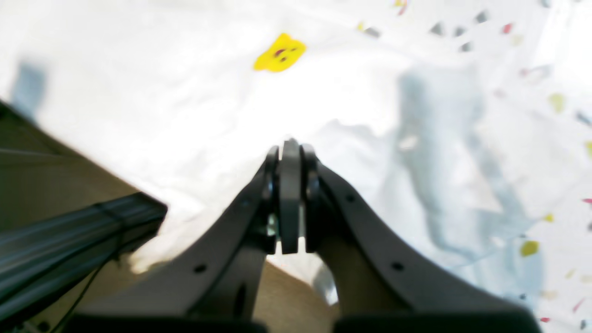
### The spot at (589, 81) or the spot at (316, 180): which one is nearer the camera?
The spot at (316, 180)

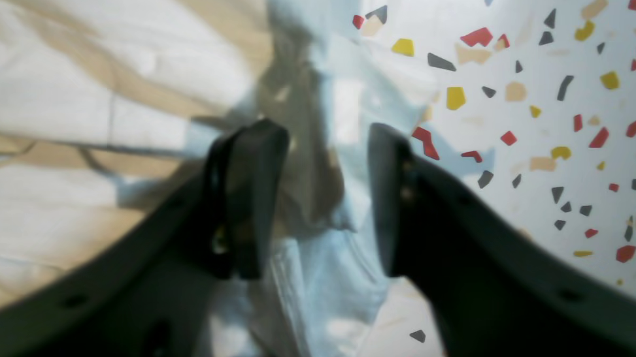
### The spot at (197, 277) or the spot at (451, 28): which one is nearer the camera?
The spot at (197, 277)

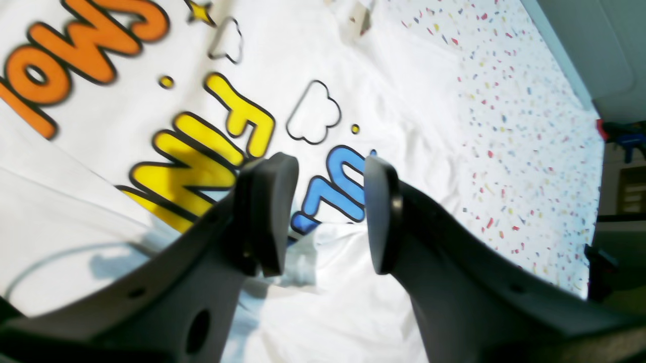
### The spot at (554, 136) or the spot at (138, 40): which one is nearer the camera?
The spot at (138, 40)

